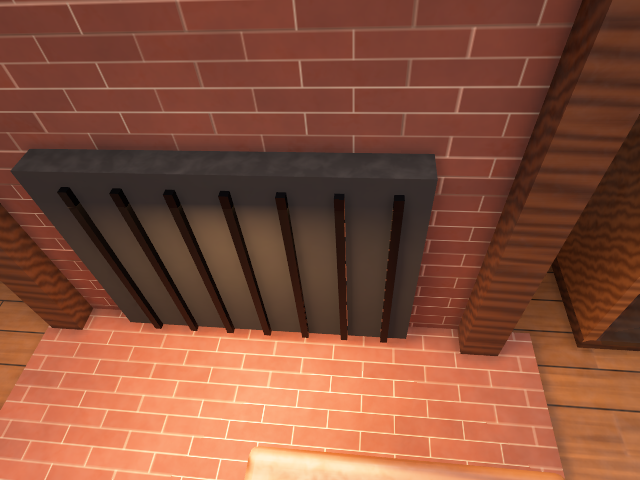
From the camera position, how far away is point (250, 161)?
1.019 m

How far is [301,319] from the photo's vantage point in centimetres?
143.4

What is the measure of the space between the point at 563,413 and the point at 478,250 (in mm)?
666

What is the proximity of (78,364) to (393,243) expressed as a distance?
1.297m

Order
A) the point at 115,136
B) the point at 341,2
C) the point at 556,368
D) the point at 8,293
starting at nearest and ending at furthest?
the point at 341,2 < the point at 115,136 < the point at 556,368 < the point at 8,293

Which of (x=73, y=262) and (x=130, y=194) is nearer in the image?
(x=130, y=194)

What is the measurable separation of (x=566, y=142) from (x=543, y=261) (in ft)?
1.254

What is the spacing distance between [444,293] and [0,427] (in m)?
1.593

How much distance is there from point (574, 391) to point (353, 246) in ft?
3.212

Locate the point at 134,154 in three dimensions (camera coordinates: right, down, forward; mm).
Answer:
(-468, -216, 1066)

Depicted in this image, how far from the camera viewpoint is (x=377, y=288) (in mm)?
1284

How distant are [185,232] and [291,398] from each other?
2.318ft

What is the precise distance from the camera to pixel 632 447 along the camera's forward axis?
1.328 metres

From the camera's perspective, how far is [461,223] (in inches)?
45.81

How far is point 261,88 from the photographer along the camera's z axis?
2.988 ft

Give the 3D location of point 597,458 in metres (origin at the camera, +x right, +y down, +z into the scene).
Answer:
(0.863, 0.679, 1.314)

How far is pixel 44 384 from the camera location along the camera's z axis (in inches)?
61.09

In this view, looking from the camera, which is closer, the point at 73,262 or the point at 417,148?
the point at 417,148

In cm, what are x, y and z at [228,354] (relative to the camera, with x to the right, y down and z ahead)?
(-34.3, 42.9, 158.5)

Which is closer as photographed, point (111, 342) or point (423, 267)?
point (423, 267)

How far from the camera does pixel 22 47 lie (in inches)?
35.15

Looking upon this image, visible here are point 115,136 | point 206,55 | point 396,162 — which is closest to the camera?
point 206,55

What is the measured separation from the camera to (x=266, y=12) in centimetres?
79.0
